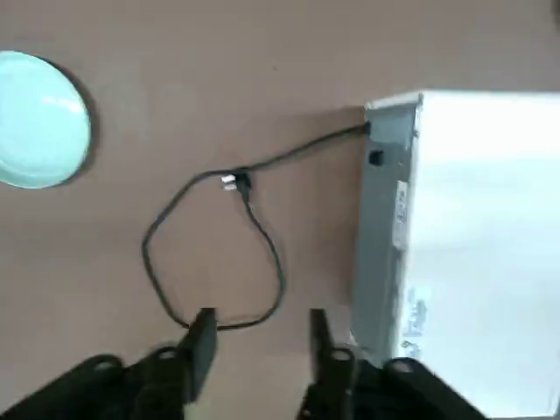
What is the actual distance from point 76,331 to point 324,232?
0.447 meters

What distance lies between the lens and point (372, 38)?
46.9cm

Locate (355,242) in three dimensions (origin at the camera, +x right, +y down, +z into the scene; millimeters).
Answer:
(118, 44, 541)

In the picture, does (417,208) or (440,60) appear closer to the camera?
(417,208)

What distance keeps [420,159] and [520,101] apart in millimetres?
98

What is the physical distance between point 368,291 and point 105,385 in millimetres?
395

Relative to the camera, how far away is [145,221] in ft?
1.722

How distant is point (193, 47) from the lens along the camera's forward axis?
0.465 m

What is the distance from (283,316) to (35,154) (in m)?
0.451

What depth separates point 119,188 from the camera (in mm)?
510

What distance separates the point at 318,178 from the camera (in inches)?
20.37

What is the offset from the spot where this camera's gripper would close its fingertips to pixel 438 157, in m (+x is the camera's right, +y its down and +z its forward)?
(0.151, -0.102, 0.151)

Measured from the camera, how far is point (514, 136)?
0.304 m

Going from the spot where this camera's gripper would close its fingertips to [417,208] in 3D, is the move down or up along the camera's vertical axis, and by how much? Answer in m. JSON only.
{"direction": "up", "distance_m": 0.056}

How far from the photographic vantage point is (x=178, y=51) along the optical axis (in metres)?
0.466

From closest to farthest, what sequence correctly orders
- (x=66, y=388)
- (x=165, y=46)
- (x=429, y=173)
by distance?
(x=66, y=388) < (x=429, y=173) < (x=165, y=46)

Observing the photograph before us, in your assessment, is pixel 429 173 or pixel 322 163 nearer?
pixel 429 173

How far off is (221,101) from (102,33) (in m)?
0.180

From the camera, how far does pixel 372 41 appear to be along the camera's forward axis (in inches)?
18.52

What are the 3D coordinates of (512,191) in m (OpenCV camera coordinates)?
(0.216, -0.022, 0.316)

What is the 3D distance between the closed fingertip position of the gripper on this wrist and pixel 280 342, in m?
0.463

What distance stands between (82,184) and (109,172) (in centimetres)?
4.6

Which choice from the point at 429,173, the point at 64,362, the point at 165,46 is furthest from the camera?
the point at 64,362

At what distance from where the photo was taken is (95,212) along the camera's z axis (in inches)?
20.40

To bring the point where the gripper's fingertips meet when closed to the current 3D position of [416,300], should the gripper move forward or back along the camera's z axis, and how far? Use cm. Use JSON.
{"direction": "forward", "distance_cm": 18.2}

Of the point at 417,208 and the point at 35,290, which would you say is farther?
the point at 35,290

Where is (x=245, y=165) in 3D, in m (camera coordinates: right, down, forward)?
(-0.054, -0.073, 0.509)
